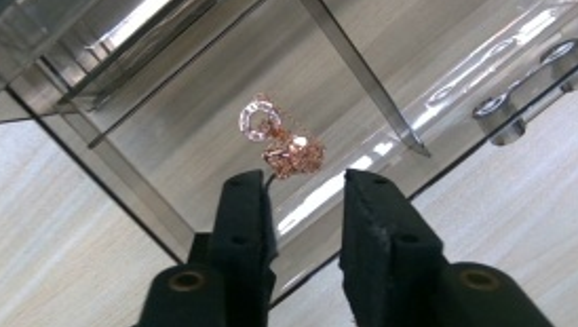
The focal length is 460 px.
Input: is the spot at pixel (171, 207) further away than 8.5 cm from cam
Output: Yes
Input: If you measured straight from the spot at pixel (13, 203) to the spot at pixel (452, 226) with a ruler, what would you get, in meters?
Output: 0.172 m
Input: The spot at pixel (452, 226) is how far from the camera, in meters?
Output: 0.188 m
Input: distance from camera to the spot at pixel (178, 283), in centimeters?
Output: 7.0 cm
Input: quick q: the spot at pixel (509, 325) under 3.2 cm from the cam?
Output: No
